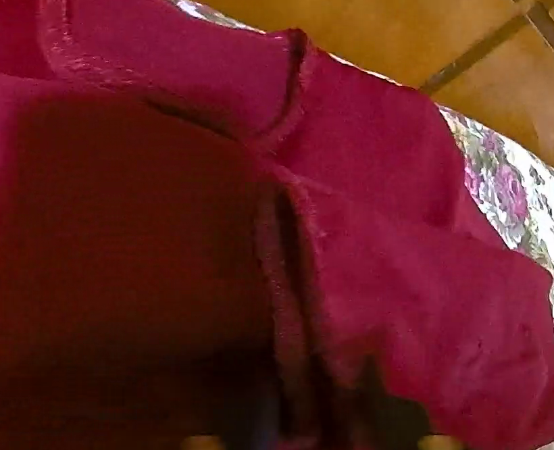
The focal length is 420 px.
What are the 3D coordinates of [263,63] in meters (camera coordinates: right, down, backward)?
(-0.008, -0.082, -0.201)

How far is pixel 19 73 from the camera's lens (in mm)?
131

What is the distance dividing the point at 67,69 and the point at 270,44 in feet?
0.360

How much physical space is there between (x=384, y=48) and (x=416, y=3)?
0.058 m

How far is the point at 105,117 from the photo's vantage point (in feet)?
0.386

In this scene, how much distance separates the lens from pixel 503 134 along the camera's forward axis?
496mm

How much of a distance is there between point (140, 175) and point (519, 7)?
0.382 m

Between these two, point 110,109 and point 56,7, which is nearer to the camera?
point 110,109

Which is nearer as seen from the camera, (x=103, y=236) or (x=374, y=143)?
(x=103, y=236)

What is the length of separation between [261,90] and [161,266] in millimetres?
115

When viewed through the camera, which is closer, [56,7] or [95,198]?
[95,198]

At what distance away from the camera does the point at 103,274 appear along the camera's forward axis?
103 millimetres

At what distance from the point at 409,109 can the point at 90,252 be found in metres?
0.203

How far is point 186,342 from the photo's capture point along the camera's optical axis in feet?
0.357

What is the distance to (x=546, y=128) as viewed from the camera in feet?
1.594

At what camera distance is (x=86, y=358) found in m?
0.097

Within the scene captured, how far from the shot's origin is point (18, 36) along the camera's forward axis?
0.440 feet

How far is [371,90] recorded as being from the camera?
231 millimetres

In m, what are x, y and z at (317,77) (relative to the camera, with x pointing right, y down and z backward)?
(0.020, -0.079, -0.213)

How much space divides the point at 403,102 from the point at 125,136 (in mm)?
177

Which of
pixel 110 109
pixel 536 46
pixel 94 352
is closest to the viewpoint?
pixel 94 352

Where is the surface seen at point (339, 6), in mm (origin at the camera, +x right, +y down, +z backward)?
(48, -187, -319)

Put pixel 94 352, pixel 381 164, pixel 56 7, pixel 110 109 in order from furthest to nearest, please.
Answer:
1. pixel 381 164
2. pixel 56 7
3. pixel 110 109
4. pixel 94 352
